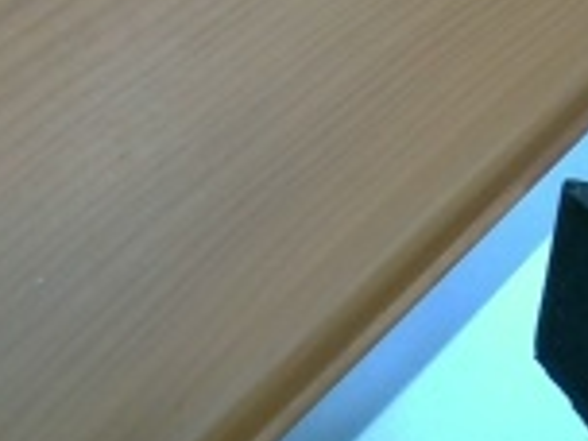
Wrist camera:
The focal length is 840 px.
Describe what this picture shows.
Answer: A blurry close view of a brown wood-grain surface with a rounded edge running diagonally, with a pale blue-green area beyond it and a dark angular shape at the right side.
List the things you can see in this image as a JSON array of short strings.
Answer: ["brown wood-grain surface", "pale blue-green area", "dark angular shape"]
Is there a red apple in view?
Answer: No, there isn't one.
Find the distance between the point at (102, 13) and the camera.
Answer: about 17.0 cm
What's the distance from my viewpoint to pixel (547, 137)?
Answer: about 17.4 cm
I want to know how far pixel (110, 87) is from the point at (102, 13).
Answer: about 1.9 cm
